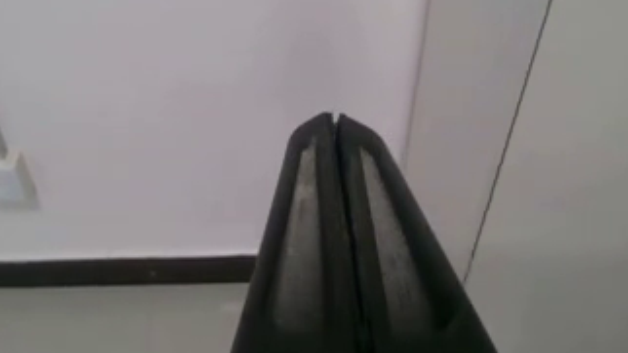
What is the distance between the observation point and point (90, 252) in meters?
1.143

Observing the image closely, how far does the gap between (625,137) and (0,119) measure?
0.809m

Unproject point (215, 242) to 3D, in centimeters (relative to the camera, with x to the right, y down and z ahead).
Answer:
(-17.9, 11.8, 114.3)

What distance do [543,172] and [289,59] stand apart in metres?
0.392

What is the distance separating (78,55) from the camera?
847mm

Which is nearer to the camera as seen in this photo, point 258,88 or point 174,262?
point 258,88

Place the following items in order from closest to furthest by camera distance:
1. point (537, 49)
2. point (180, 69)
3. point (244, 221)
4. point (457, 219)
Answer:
point (537, 49)
point (457, 219)
point (180, 69)
point (244, 221)

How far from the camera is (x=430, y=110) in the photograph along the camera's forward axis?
83.7 centimetres

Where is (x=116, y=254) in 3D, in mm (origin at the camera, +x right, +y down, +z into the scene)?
(-363, 142, 1152)

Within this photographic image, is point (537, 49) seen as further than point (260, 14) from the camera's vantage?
No

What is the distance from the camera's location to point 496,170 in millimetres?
615

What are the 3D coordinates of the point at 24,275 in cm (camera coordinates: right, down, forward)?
(-53.7, 18.4, 115.6)

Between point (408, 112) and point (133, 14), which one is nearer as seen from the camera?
point (133, 14)

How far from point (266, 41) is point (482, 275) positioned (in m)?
0.405

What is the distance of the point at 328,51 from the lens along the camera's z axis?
870 mm

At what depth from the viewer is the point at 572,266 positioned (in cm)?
73.7

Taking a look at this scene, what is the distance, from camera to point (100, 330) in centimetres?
113.5

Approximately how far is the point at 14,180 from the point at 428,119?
2.054ft

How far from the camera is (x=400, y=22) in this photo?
2.773 ft

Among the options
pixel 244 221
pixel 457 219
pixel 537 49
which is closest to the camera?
pixel 537 49

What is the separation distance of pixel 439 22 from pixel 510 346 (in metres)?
0.432

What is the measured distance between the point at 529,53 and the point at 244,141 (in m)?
0.537

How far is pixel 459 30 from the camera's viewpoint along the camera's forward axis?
2.292 ft
